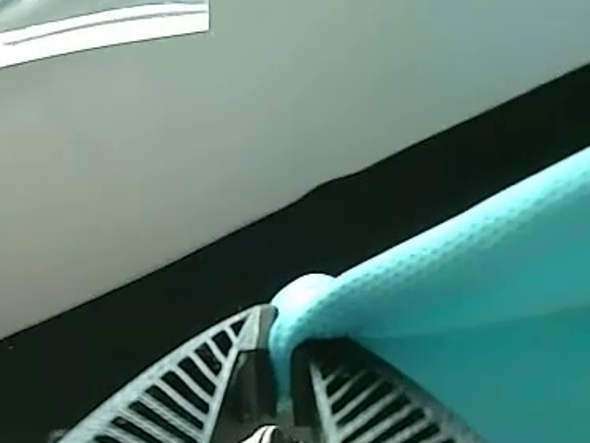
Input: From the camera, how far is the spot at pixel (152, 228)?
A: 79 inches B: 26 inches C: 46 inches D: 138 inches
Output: B
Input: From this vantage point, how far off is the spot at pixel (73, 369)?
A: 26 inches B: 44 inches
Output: A
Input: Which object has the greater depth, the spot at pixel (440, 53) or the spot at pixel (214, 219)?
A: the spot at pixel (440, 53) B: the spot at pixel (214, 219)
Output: B
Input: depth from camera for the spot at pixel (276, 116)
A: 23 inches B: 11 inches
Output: A
